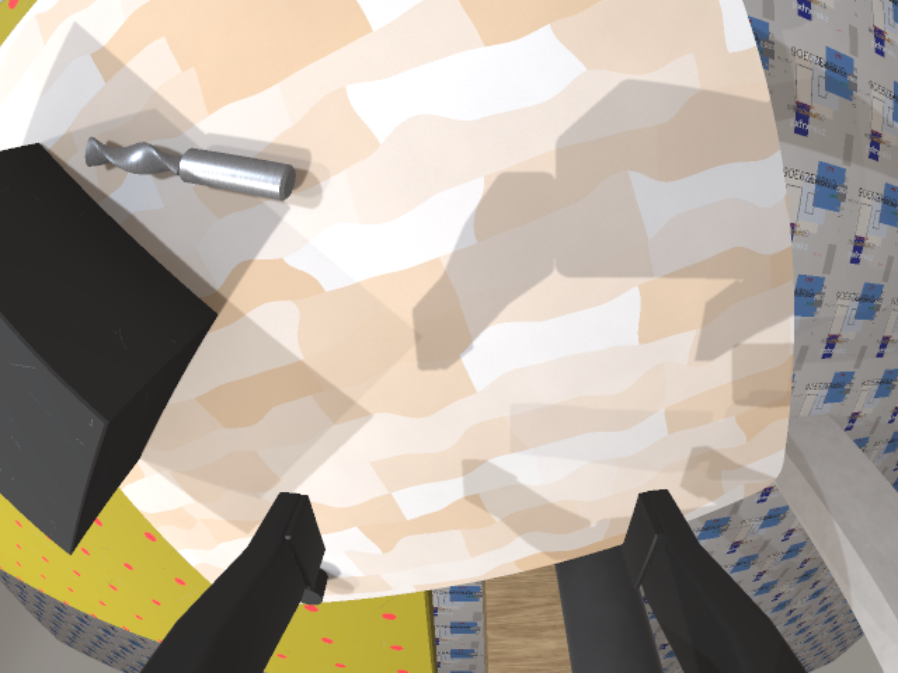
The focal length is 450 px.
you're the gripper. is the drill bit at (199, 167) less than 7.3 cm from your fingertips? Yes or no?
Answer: no
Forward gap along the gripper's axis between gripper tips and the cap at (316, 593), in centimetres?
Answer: Estimated 4.6 cm.
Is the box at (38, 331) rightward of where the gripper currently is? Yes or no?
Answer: no
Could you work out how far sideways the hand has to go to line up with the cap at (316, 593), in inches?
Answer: About 3.2 in left, I think.
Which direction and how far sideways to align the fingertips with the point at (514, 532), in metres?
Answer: Best guess: 0.021 m right.
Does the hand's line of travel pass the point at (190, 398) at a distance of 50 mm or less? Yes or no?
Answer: no
